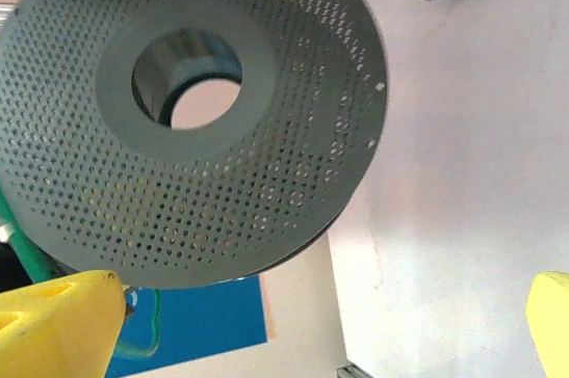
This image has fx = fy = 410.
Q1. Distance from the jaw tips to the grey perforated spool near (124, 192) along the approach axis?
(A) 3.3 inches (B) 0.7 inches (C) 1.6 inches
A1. A

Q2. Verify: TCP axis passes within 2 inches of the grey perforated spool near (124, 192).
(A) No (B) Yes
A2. A

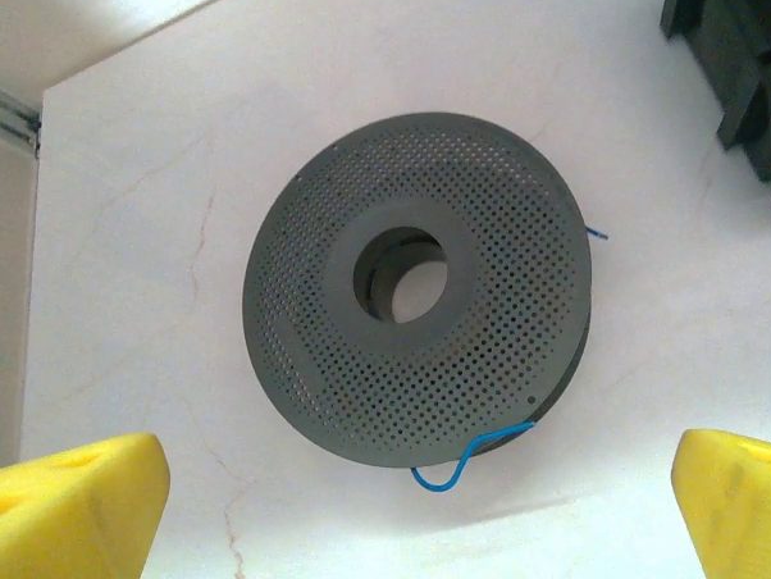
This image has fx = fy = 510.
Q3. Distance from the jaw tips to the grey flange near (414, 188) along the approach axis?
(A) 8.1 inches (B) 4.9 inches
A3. A

